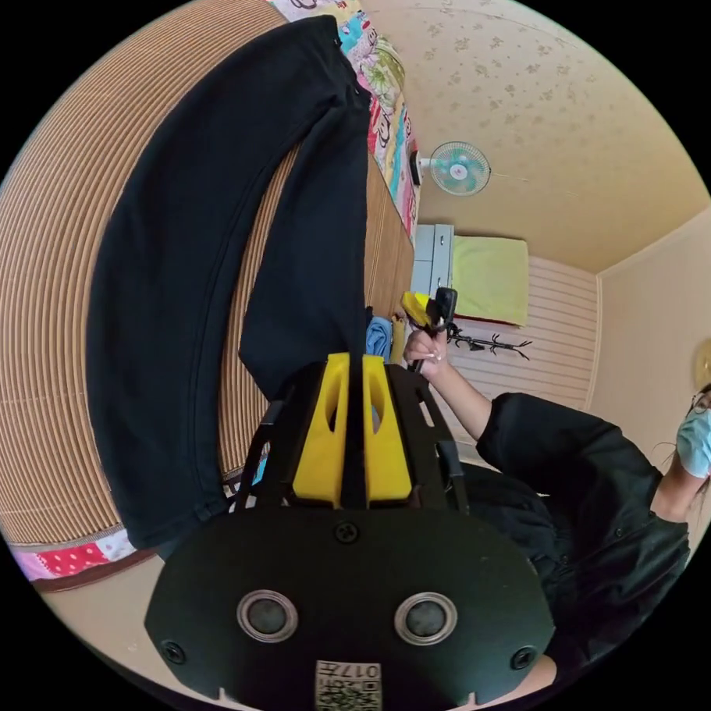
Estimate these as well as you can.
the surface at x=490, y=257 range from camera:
2.29 meters
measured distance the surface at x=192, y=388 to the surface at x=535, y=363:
3.61 meters
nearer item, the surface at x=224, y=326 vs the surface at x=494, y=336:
The surface at x=224, y=326
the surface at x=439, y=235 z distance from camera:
2.42 meters
